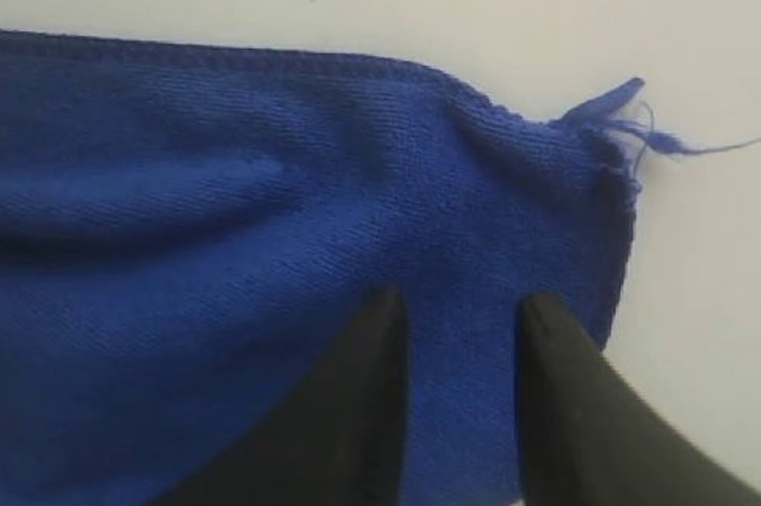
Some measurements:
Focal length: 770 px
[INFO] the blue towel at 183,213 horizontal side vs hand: left
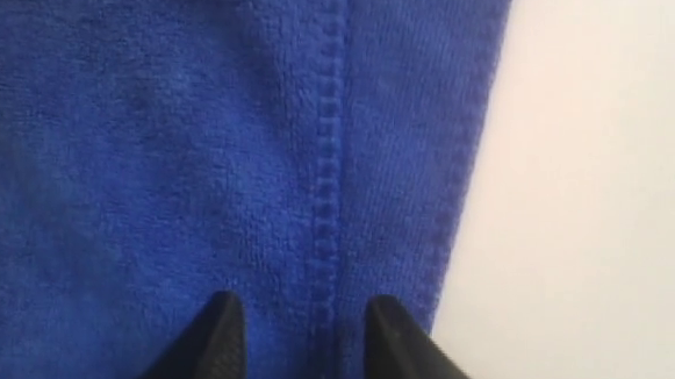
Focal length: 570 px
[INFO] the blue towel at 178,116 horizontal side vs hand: left
